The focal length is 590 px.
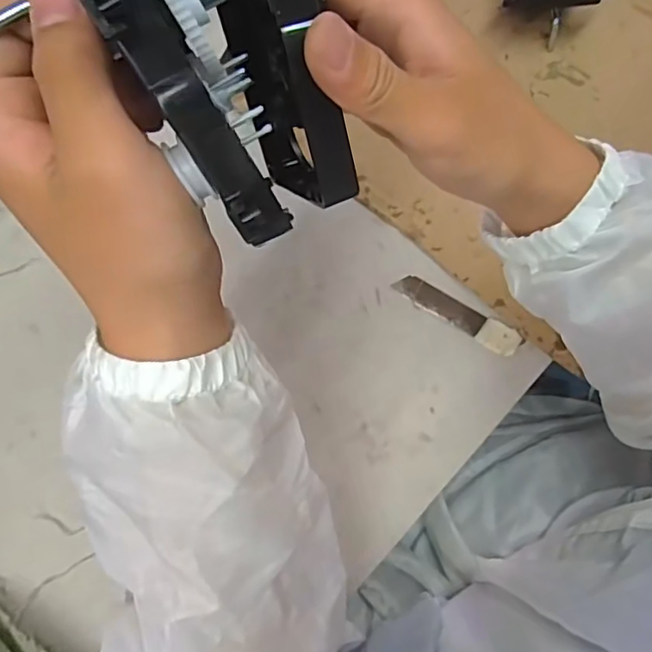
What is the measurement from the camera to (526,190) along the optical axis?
0.757 ft

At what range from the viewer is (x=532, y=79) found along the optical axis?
1.421 ft

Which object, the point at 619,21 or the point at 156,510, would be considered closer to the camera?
the point at 156,510

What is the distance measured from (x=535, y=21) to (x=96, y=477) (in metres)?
0.437

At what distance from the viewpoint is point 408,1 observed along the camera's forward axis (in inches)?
8.31

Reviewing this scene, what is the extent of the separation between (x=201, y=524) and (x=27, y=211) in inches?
5.23

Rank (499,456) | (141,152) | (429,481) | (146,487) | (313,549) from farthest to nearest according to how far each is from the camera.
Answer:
(499,456)
(429,481)
(313,549)
(146,487)
(141,152)

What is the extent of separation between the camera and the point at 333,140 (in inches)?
8.23

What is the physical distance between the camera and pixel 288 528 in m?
0.281

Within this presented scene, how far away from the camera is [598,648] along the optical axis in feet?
0.794

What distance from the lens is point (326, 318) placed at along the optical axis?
0.436m

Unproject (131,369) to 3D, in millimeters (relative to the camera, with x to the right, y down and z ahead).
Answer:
(-70, 15, 232)

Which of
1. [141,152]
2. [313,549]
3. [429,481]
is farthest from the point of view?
[429,481]

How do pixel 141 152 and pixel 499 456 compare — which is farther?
pixel 499 456

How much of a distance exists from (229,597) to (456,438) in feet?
0.665

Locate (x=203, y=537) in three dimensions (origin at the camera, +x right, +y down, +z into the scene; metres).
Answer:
(-0.047, 0.084, 0.256)

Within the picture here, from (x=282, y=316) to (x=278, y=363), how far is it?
0.034 m

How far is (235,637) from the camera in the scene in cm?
29.6

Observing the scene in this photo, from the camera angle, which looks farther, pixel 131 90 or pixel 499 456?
pixel 499 456

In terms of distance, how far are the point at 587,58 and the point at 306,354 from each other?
1.051ft

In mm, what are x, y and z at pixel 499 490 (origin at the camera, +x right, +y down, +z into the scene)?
(138, 129, 466)

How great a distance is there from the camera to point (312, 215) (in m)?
0.433

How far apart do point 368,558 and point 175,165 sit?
1.001 feet
